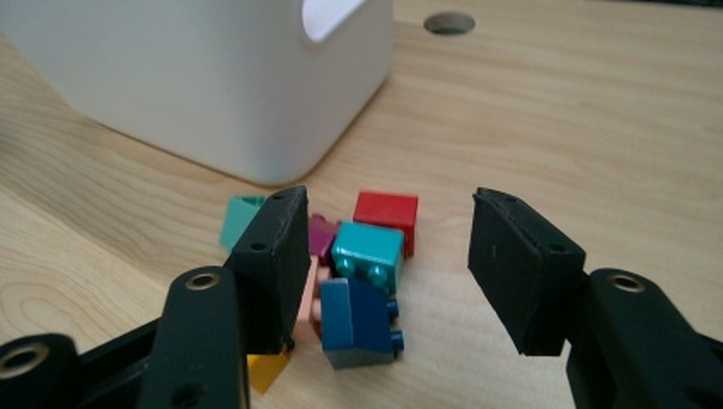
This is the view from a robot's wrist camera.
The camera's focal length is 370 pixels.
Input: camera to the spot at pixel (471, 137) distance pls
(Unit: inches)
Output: ~10 in
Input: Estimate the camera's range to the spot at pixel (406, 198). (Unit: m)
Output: ~0.19 m
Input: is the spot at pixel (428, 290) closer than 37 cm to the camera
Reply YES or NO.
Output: YES
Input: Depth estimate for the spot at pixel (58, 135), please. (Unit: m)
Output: ~0.31 m
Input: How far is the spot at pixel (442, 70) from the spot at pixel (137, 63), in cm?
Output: ~23 cm
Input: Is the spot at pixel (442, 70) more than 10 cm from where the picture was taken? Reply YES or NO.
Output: YES
